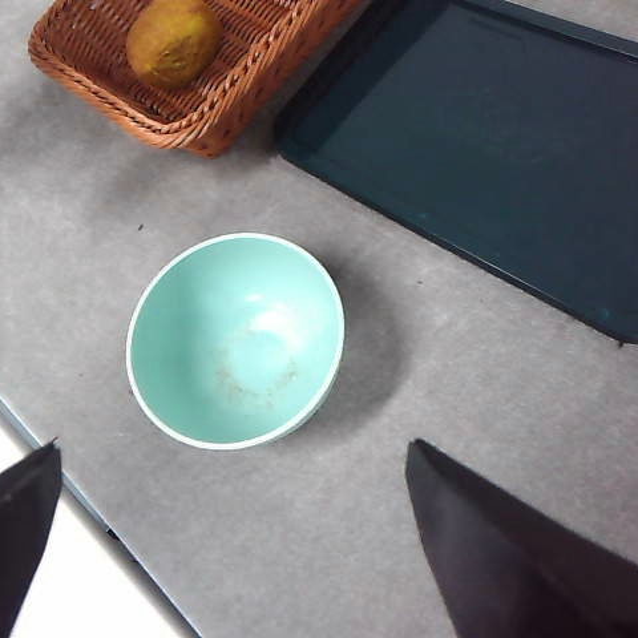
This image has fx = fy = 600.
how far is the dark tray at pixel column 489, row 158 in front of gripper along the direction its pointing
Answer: 10.3 inches.
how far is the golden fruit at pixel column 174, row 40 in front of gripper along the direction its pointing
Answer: 13.2 inches.
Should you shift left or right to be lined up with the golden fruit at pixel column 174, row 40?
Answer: Left.
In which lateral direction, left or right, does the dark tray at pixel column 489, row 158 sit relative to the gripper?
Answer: Right.
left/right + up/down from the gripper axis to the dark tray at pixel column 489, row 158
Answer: Right 5.9 inches and up 1.2 inches.
